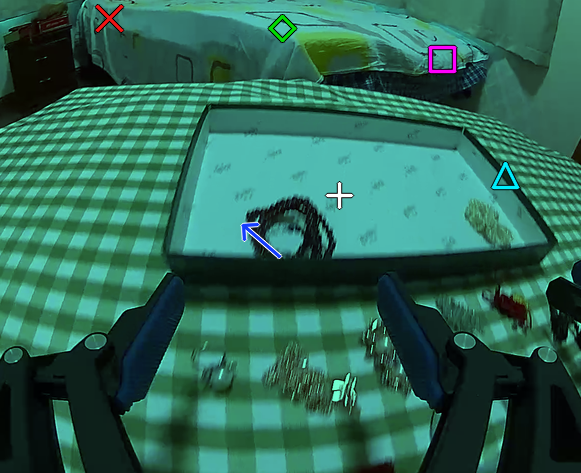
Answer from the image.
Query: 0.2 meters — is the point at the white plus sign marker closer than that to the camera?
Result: Nope
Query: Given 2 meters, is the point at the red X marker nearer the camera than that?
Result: Yep
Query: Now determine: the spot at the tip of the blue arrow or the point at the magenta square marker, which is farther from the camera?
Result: The point at the magenta square marker
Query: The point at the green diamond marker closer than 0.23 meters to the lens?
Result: Nope
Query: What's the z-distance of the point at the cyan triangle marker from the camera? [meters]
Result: Around 0.286 meters
